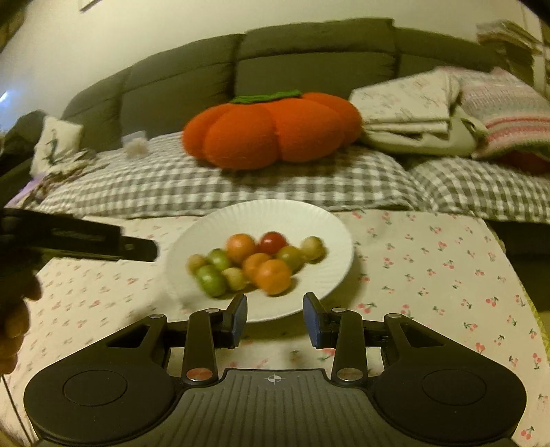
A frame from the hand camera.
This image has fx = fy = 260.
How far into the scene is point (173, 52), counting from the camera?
That's 84.9 cm.
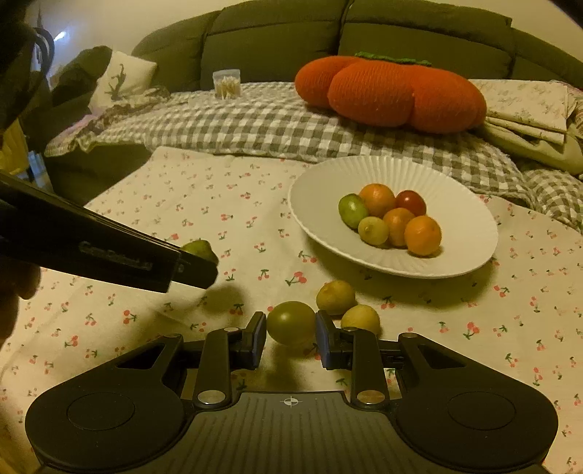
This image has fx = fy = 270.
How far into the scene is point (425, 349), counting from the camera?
That's 7.9 cm.
